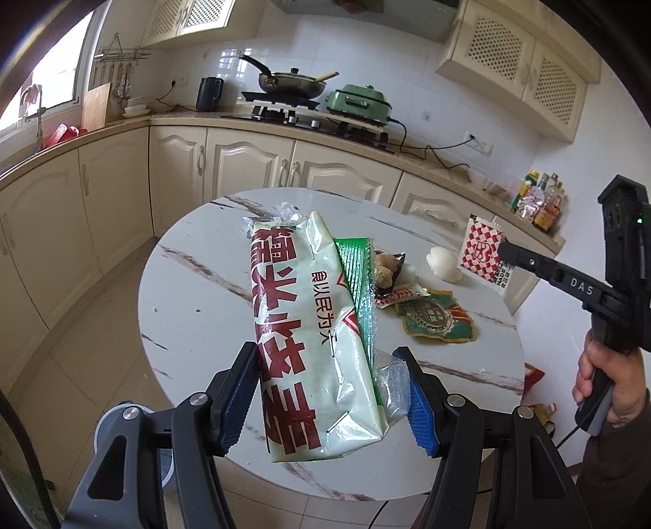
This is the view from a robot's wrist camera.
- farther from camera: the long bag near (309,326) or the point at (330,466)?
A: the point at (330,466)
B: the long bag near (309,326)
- A
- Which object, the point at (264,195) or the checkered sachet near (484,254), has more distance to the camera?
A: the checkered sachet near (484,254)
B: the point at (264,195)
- B
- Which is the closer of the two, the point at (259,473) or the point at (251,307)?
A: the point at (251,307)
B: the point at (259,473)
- B
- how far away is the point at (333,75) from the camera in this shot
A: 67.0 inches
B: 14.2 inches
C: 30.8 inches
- C
